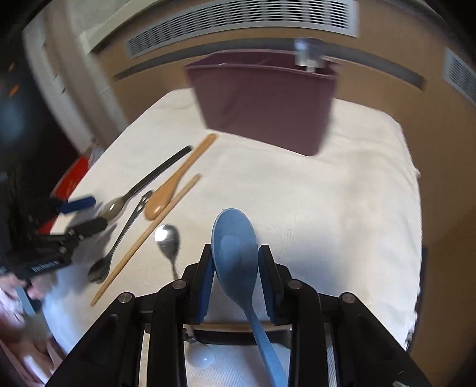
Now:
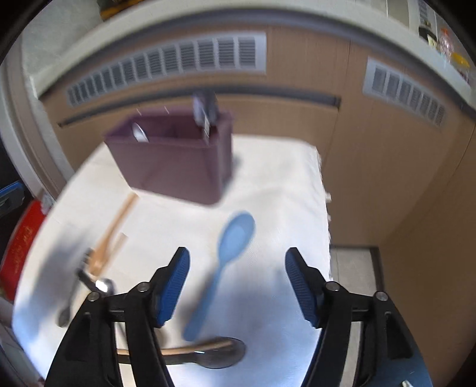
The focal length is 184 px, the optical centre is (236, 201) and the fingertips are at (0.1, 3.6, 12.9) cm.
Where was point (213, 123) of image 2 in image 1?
[317, 66]
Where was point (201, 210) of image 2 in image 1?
[298, 158]
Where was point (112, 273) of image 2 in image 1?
[177, 219]
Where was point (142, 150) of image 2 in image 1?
[238, 78]
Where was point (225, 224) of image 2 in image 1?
[327, 176]
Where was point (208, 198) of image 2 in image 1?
[309, 145]
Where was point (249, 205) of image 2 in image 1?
[351, 161]
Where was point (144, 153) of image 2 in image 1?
[240, 82]
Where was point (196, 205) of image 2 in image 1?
[292, 152]
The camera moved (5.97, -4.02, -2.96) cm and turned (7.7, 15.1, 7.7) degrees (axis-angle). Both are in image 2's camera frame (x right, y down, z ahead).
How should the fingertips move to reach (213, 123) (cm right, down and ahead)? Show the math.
Match in image 1: (317, 66)
Lens distortion: too large to triangulate
Estimated depth ≈ 22.3 cm
Right of the camera ≈ -3.1 cm
Down from the camera ≈ -10.2 cm
Offset = (right, down, depth) − fingertips = (-3.1, -10.2, 22.3) − (0.1, 3.6, 12.9) = (-3.2, -13.8, 9.4) cm
Between the fingers? no
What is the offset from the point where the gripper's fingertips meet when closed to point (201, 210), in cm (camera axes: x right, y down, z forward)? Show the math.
Match in image 1: (298, 158)
Lens distortion: too large to triangulate
Estimated depth ≈ 24.8 cm
Right of the camera ≈ -4.9 cm
Down from the camera ≈ 1.2 cm
Offset = (right, down, depth) − fingertips = (-4.9, 1.2, 24.8) − (0.1, 3.6, 12.9) = (-5.0, -2.4, 11.9) cm
Between the fingers? no
